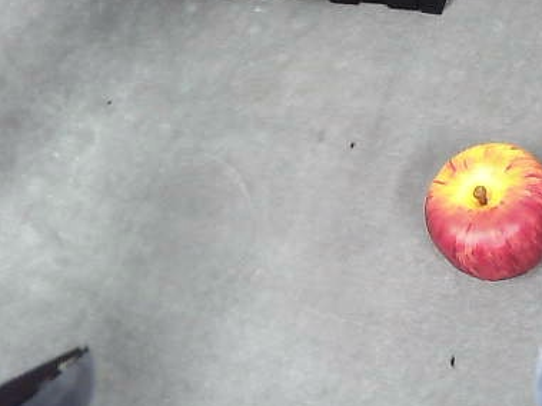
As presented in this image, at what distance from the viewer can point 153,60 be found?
1.807 ft

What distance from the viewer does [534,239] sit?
0.317 meters

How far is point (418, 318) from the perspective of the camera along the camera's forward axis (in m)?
0.377

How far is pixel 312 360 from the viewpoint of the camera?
0.389 m

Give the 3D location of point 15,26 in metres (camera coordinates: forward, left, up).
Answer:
(0.635, 0.235, 0.162)

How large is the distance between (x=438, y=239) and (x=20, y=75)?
1.391 feet

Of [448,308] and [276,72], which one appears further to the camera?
[276,72]

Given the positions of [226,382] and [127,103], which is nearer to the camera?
[226,382]

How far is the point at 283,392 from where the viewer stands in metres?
0.387

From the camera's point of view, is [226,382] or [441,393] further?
[226,382]

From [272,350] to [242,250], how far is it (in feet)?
0.245

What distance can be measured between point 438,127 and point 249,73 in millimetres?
159

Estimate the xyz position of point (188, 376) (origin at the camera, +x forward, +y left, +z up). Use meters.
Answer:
(0.414, 0.053, -0.112)

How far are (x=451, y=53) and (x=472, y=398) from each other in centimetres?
23.7

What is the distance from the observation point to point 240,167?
1.544 feet

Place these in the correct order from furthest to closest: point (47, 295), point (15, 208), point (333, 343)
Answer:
1. point (15, 208)
2. point (47, 295)
3. point (333, 343)

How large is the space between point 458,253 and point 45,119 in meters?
0.381

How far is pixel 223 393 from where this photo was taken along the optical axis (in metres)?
0.400

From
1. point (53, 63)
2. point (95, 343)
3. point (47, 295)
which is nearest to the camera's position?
point (95, 343)

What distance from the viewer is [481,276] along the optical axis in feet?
1.115

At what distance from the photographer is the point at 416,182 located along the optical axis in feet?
1.366

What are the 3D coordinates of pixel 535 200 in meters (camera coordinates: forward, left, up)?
(0.316, -0.133, 0.001)

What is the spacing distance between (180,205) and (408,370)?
0.205 metres
